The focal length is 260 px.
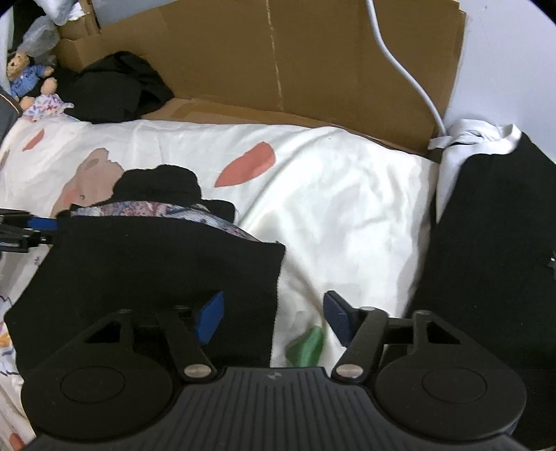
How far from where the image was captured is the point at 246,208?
264 mm

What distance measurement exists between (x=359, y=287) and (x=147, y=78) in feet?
1.841

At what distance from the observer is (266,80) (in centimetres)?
33.9

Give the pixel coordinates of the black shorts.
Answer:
(155,264)

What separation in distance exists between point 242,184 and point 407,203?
0.586 feet

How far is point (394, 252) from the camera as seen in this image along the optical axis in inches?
8.65

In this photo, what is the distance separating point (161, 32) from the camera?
0.330 meters

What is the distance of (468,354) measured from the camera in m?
0.053

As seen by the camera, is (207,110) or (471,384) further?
(207,110)

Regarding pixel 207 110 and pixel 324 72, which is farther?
pixel 207 110

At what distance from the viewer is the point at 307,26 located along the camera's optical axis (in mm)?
235

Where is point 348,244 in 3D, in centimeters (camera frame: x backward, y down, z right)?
(-22.8, 0.7, 6.5)

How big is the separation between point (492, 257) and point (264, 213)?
0.212 meters

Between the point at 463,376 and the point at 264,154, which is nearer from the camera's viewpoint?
the point at 463,376

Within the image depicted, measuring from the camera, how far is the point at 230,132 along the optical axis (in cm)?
33.3

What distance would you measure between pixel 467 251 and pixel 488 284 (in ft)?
0.111

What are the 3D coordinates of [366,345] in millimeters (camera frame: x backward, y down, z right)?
(-68, 32, 27)

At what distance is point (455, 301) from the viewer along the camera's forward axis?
153mm
